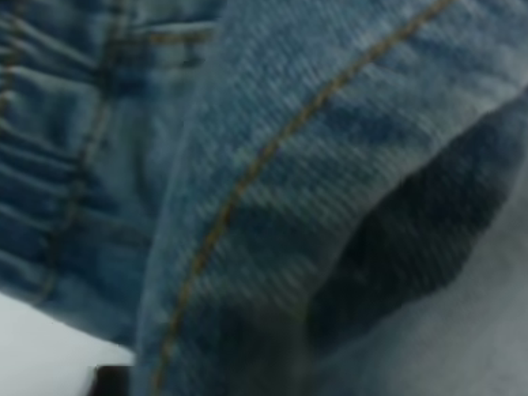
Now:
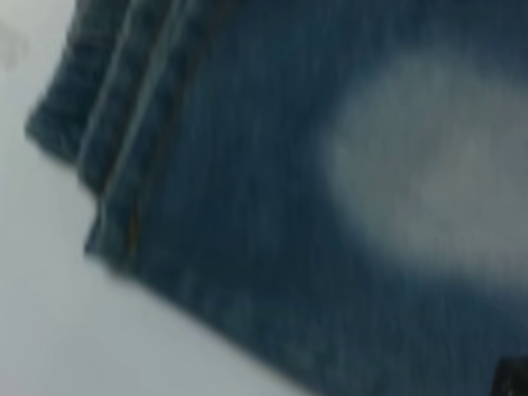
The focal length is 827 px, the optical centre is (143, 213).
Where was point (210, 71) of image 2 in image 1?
[130, 60]
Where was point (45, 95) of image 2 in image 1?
out of view
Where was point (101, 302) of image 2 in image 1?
out of view
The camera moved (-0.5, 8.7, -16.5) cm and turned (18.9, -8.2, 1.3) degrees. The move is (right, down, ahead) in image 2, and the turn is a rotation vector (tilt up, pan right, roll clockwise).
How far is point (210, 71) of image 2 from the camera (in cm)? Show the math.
Match in image 1: (130, 60)
Lens distortion: small
Without the rotation = (130, 60) rotated by (-18.9, 8.2, -1.3) degrees = (249, 335)
Disparity in y = 335 - 71 = 264 px
Pixels from centre = 335 - 213 = 122 px
Depth = (focal length * move down - pixels from centre * move ahead) / disparity = (827 * 8.7 - 122 * (-16.5)) / 264 = (7194.9 - (-2013)) / 264 = 9207.9 / 264 = 34.9 cm
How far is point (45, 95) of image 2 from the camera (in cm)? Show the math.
Match in image 1: out of view, so can't triangulate
Estimated depth ≈ 36.4 cm
